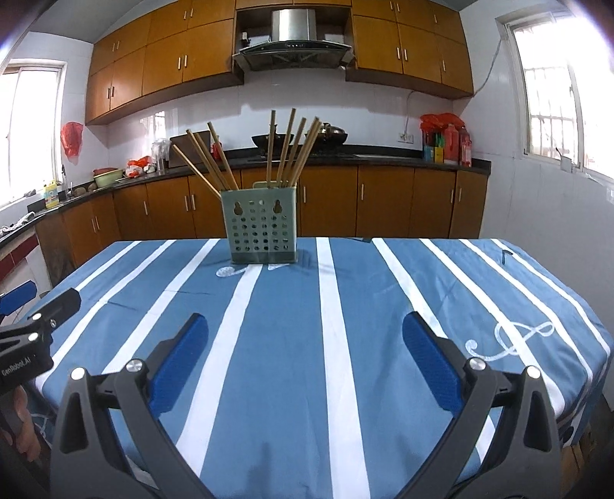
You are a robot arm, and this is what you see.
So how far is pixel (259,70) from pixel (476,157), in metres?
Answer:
approx. 2.056 metres
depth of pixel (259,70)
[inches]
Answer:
approx. 62.5 inches
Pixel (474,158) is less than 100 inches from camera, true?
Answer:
yes
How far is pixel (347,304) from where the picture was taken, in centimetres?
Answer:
approx. 32.4 centimetres
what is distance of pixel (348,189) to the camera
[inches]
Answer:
approx. 59.0 inches
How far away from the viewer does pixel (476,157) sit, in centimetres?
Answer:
approx. 156.1 centimetres
